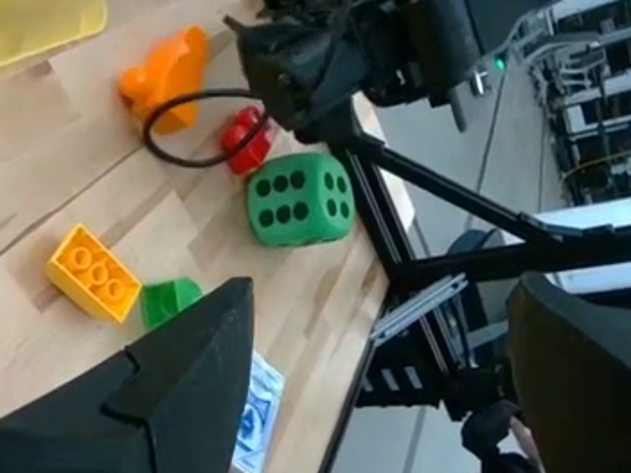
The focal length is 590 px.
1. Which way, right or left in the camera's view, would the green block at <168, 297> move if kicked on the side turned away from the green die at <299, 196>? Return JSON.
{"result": "right"}
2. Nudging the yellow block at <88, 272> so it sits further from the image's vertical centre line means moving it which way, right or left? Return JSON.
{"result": "left"}
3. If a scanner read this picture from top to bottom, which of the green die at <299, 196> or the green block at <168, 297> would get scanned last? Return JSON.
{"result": "the green block"}
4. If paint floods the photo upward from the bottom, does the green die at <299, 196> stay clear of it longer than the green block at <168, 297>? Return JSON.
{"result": "yes"}
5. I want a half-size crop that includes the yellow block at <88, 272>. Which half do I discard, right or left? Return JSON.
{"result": "right"}
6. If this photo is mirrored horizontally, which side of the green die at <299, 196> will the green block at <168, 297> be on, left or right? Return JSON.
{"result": "right"}
